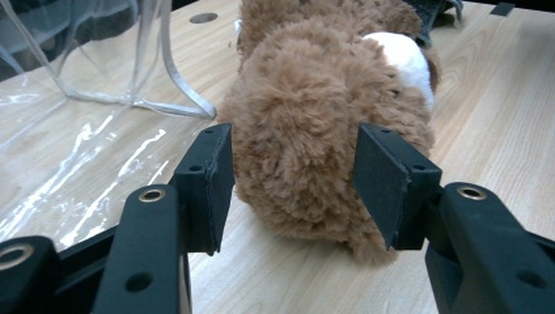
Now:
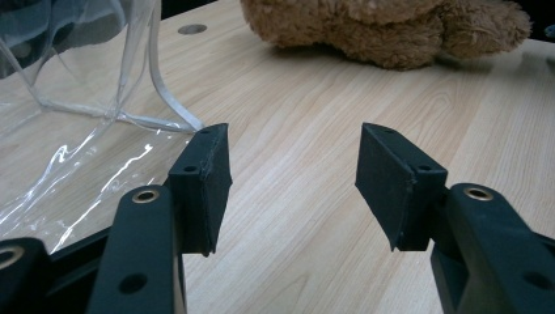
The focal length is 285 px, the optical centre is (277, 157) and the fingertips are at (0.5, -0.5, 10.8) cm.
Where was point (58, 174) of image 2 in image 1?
[82, 157]
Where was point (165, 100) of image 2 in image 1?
[179, 86]
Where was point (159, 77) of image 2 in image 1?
[172, 66]
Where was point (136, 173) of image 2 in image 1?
[154, 154]
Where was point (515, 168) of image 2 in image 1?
[521, 142]
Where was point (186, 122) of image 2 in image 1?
[199, 106]
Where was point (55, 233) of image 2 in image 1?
[82, 209]
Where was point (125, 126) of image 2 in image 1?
[142, 111]
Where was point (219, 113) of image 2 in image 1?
[230, 97]
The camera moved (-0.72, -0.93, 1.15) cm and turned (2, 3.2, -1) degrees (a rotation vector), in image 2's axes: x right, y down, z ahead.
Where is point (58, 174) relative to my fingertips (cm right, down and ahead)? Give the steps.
Same point in image 1: (82, 157)
Lens distortion: small
Corrected for the turn = (82, 157) rotated by (-2, -3.2, 1) degrees = (58, 163)
Parallax in y = 163 − 174 = -11 px
Pixels from centre = 163 − 157 = 6 px
Depth = (focal length × move down − pixels from centre × move ahead) / parallax = (285 × (-0.93) − 6 × 1.15) / (-11) = (-265.05 − 6.9) / (-11) = -271.95 / (-11) = 24.7 cm
Right of the camera ≈ -19.2 cm
Down from the camera ≈ 1.5 cm
From the fingertips = (right, down, depth) − fingertips = (-19.2, 1.5, 24.7) − (0.5, -0.5, 10.8) = (-19.7, 2.0, 13.9) cm
Between the fingers? no
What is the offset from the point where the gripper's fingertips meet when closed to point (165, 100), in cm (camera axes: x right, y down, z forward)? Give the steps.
Same point in image 1: (179, 86)
Lens distortion: small
Corrected for the turn = (179, 86) rotated by (-2, -3.2, 1) degrees = (163, 93)
Parallax in y = 93 − 100 = -7 px, too small to triangulate
Depth ≈ 26.1 cm
Right of the camera = (x − centre x) × depth / focal length = (165 − 277) × 26.1 / 285 = -10.3 cm
Down from the camera = (y − centre y) × depth / focal length = (100 − 157) × 26.1 / 285 = -5.2 cm
From the fingertips = (right, down, depth) − fingertips = (-10.3, -5.2, 26.1) − (0.5, -0.5, 10.8) = (-10.8, -4.7, 15.3) cm
Between the fingers? no
